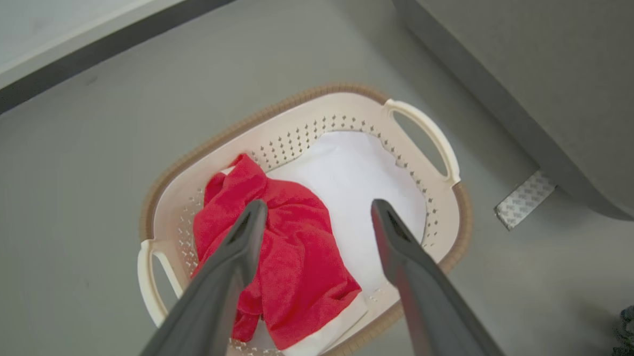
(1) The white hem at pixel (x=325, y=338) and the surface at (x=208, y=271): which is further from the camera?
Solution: white hem at pixel (x=325, y=338)
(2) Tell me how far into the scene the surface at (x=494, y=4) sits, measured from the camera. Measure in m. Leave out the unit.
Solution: 0.318
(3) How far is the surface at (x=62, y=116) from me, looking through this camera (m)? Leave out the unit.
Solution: 0.448
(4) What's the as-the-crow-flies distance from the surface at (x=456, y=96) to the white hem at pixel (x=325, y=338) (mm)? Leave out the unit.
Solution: 469
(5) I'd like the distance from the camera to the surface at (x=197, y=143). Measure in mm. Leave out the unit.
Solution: 439
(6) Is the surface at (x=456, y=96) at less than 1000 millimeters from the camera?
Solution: Yes
